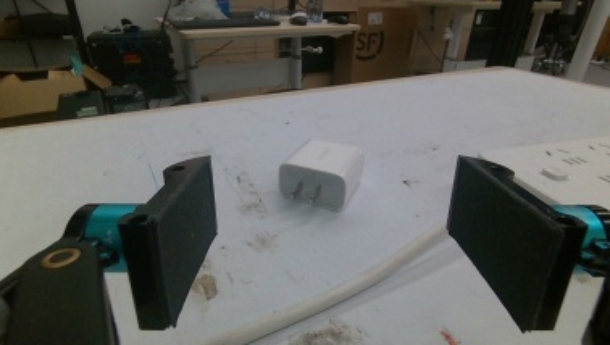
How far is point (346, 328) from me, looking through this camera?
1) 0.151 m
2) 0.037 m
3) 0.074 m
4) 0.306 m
1
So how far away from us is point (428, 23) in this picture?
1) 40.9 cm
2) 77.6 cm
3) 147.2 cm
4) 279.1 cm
4
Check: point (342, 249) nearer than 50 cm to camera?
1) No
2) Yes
2
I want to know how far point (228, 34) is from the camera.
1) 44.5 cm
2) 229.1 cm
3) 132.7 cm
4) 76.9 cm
3
